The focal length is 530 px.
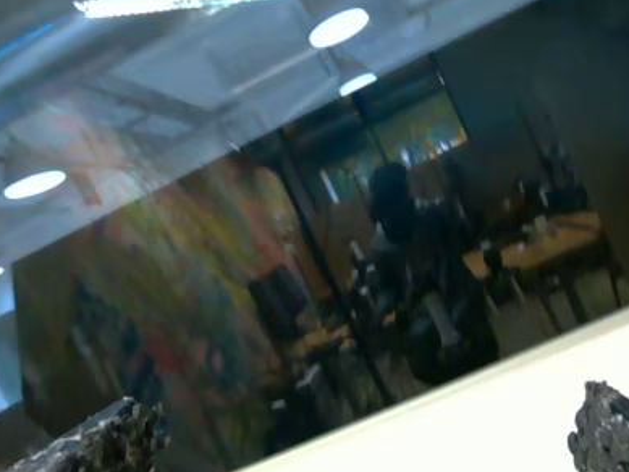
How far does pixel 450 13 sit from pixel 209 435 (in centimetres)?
134.0

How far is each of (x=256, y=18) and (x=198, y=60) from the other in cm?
17.5

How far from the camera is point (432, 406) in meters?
0.795

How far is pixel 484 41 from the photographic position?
126.3cm

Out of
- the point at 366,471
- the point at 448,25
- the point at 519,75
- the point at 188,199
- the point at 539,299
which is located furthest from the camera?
the point at 188,199

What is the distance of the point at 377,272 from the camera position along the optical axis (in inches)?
57.33

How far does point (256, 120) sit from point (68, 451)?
130.3 cm

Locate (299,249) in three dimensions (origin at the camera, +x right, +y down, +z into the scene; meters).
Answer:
(-0.038, 0.039, 1.482)

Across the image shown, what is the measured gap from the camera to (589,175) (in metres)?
1.273

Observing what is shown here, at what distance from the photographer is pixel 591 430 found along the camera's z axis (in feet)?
0.276

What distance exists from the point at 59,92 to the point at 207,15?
1.421ft

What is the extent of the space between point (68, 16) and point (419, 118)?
86.9cm

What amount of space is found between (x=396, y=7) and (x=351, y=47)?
5.09 inches

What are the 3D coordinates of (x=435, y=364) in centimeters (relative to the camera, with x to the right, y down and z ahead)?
(34.6, 36.5, 146.4)

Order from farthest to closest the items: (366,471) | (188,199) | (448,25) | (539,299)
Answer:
(188,199) → (539,299) → (448,25) → (366,471)

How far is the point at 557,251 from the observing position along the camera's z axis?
1332 millimetres

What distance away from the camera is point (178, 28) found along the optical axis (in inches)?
49.35

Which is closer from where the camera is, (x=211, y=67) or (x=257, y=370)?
(x=211, y=67)

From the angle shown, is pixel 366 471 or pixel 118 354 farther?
pixel 118 354

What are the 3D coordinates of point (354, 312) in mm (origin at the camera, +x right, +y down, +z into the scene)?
(118, 219, 1490)

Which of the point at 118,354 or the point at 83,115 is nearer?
the point at 83,115

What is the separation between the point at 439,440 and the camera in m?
0.717

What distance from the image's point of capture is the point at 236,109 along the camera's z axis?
132.8 cm
